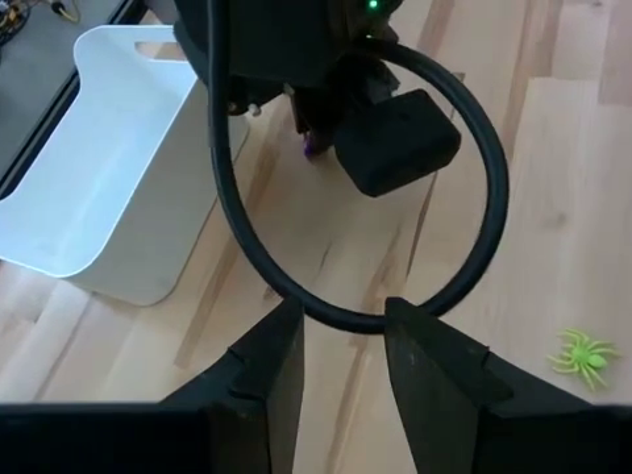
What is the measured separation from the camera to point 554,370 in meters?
0.222

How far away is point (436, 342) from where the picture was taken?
79 mm

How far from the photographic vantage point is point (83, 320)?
1.028 feet

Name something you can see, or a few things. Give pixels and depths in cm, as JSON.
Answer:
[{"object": "green spider", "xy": [582, 354], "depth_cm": 22.2}]

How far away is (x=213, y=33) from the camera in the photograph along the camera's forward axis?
13.1 cm

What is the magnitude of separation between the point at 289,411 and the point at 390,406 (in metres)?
0.177

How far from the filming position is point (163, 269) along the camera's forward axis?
0.289m

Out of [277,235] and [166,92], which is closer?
[277,235]

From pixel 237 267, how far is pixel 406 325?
0.224 meters

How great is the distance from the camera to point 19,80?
2075mm

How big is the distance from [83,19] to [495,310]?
2.596 meters

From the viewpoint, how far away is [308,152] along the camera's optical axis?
0.326 metres

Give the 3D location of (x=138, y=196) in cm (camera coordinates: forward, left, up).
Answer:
(24.8, 10.4, 2.4)

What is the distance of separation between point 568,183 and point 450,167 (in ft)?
0.231

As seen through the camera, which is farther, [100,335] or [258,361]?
[100,335]

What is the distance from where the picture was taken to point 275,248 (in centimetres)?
29.8

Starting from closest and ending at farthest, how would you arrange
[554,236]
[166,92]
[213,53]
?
[213,53] → [554,236] → [166,92]

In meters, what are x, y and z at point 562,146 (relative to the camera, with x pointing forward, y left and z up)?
(0.275, -0.158, 0.058)
